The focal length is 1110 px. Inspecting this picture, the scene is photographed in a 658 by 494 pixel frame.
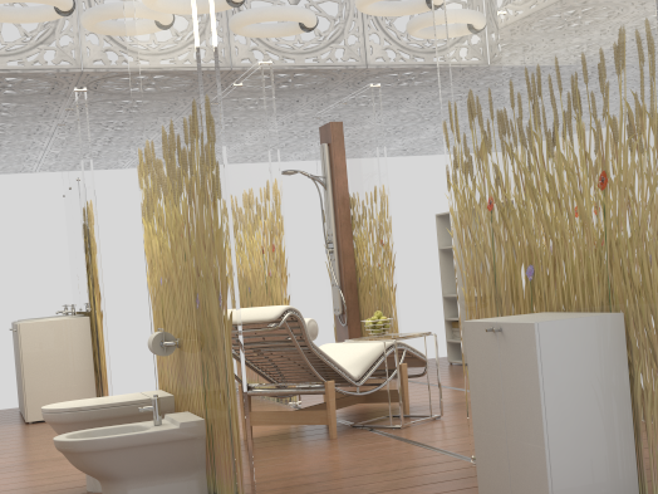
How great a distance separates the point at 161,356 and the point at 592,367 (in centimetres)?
271

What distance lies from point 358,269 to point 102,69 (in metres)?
2.92

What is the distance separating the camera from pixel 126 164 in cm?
1602

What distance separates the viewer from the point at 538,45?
14.3 ft

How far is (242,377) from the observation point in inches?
174

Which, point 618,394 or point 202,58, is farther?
point 202,58

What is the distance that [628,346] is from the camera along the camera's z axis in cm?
387

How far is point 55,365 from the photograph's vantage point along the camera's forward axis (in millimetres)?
9026

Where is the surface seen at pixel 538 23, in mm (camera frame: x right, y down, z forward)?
(821, -878, 4341)

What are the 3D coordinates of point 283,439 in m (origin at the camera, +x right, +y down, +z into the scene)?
(-0.27, 1.16, 6.72)

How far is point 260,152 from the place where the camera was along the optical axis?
28.2 feet

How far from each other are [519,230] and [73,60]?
5679 mm

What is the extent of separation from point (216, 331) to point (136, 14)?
206 centimetres

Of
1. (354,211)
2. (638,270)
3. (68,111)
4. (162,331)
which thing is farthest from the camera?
(354,211)

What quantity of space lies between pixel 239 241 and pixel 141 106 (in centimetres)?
372

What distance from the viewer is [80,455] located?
15.5 ft

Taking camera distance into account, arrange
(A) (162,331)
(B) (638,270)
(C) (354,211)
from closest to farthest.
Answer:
(B) (638,270)
(A) (162,331)
(C) (354,211)

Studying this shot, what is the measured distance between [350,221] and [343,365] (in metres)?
3.60

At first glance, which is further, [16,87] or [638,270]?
[16,87]

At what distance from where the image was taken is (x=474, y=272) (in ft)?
16.6

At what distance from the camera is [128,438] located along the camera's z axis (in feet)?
15.5

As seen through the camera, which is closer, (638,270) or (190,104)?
(638,270)

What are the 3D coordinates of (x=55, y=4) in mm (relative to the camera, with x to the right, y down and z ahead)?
(-1891, -1684, 7966)
